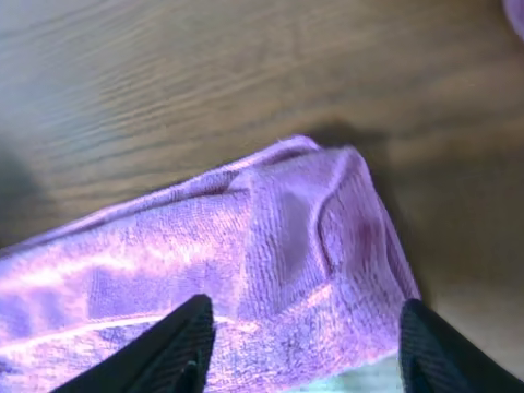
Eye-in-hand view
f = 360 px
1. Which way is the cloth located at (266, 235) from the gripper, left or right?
Left.
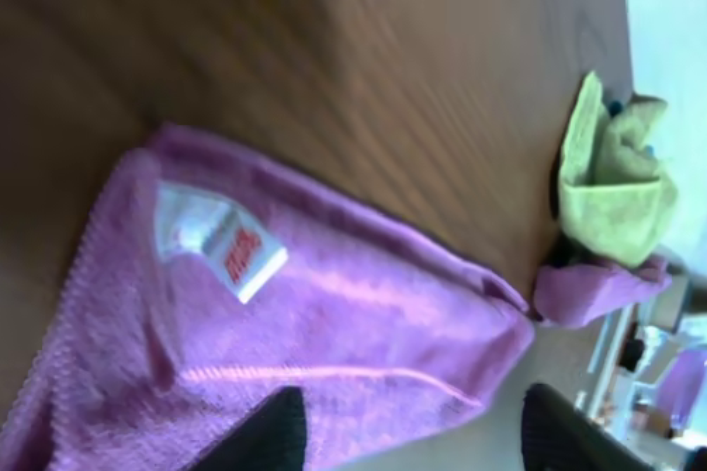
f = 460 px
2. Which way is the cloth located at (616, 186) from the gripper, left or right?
Right.
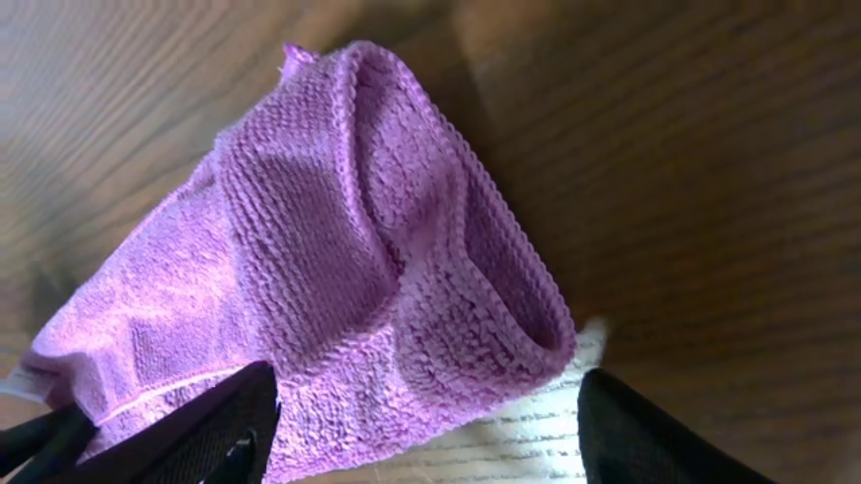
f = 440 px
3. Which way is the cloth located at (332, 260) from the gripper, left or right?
Left.
